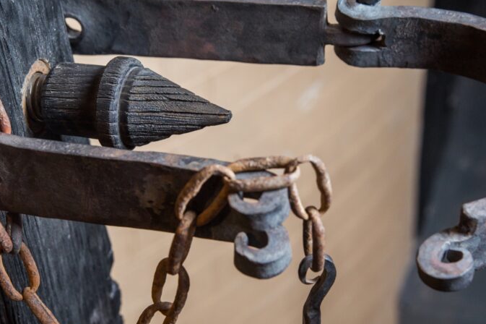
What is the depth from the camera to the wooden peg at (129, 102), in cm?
55.9
